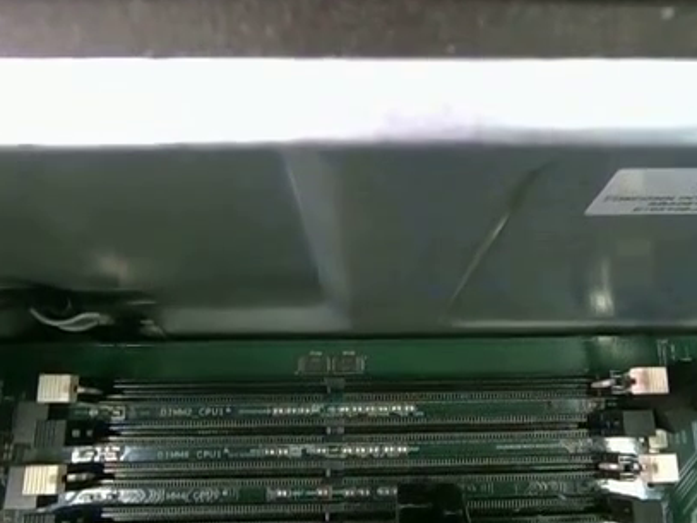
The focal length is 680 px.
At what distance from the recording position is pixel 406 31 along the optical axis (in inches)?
1.50

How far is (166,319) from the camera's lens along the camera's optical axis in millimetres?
177

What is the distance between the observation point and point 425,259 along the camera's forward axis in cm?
11.2

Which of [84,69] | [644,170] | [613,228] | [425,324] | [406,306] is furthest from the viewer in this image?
[425,324]

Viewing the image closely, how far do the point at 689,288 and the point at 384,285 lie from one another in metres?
0.06

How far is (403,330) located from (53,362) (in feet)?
0.30

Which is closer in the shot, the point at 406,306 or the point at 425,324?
the point at 406,306

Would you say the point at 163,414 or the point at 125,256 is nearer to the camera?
the point at 125,256

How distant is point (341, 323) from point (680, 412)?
0.278ft

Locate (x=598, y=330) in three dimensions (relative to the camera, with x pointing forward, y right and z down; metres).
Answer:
(0.178, 0.067, 0.019)

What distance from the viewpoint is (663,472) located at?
0.508ft

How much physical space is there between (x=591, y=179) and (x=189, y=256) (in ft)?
0.24

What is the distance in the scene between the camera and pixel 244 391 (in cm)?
18.0

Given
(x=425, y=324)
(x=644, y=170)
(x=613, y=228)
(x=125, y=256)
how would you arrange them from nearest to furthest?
(x=644, y=170) → (x=613, y=228) → (x=125, y=256) → (x=425, y=324)

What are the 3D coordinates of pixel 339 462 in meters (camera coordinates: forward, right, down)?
(0.174, -0.002, 0.051)

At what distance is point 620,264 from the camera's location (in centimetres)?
11.5

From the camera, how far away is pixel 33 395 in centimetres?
18.2

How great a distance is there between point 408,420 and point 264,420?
37 mm

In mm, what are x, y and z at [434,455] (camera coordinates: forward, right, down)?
(174, 22, 50)

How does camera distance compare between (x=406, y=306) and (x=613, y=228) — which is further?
(x=406, y=306)

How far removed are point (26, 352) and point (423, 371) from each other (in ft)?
0.34

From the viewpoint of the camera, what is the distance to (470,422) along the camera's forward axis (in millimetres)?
176

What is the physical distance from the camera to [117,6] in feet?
0.13
